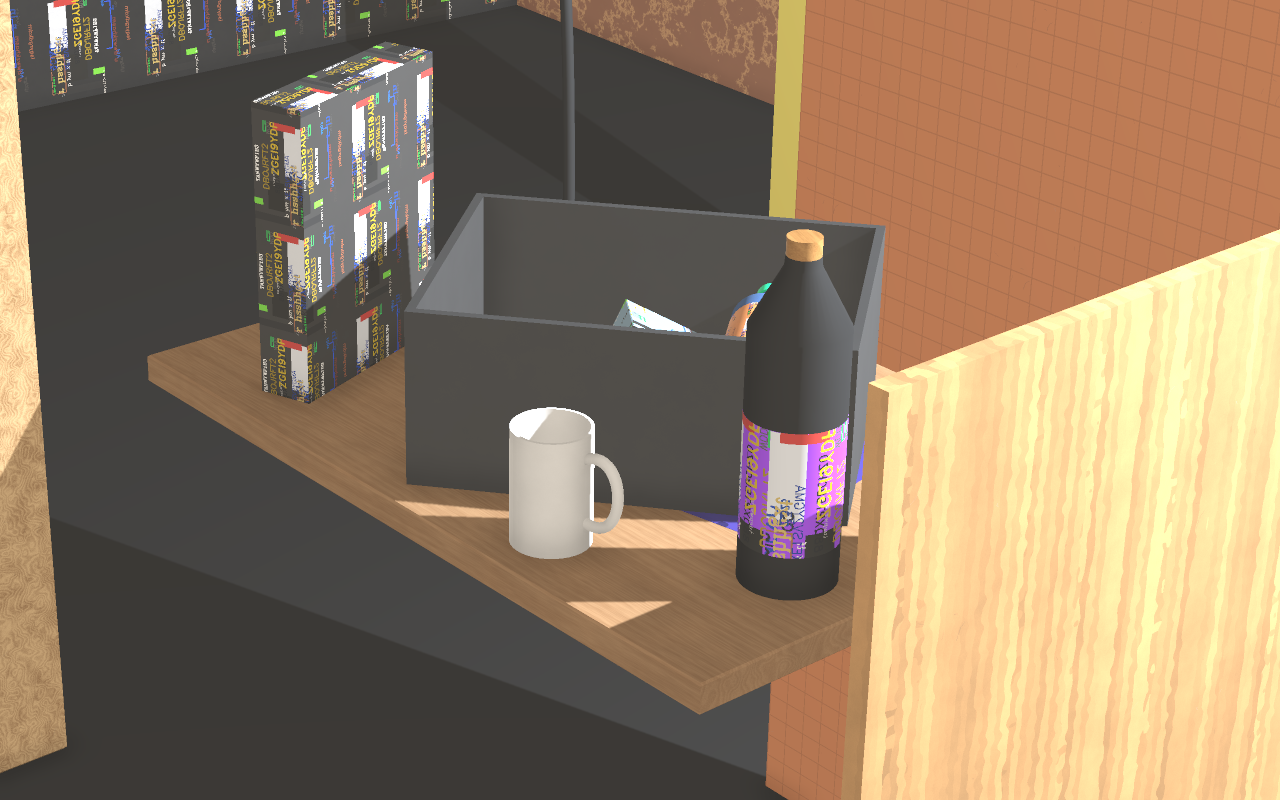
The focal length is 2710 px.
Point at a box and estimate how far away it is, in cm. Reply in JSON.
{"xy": [342, 216], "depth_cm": 257.2}
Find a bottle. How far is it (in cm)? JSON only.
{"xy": [794, 430], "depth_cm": 220.5}
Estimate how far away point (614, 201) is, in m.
5.600
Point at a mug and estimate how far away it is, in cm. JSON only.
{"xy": [556, 483], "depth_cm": 229.7}
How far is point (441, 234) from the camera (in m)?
5.411
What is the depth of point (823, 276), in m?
2.184
